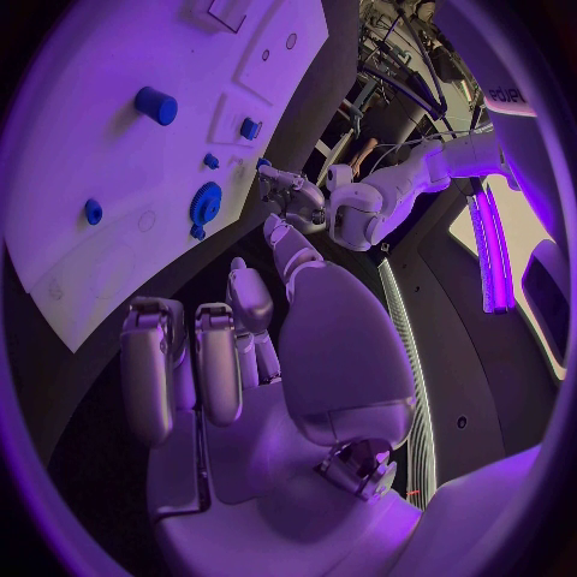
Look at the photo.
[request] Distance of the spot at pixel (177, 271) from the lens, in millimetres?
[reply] About 274 mm from the camera.
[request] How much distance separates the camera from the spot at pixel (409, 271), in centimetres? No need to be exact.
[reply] Somewhere near 208 cm.
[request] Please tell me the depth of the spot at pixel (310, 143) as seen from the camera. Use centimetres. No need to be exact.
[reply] 52 cm or so.
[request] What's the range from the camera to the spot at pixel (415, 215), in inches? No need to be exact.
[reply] I'd say 92 in.
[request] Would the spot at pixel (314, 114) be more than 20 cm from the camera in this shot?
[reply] yep
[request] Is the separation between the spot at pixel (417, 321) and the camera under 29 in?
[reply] nope
